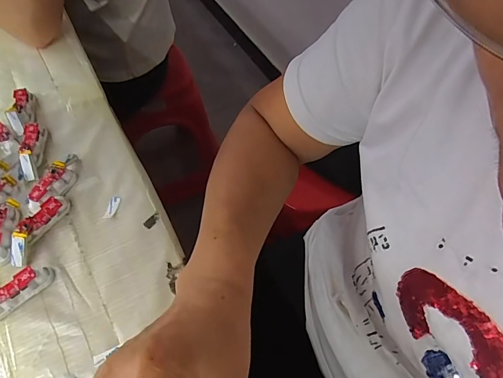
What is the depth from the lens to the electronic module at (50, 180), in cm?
40.6
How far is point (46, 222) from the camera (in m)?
0.372
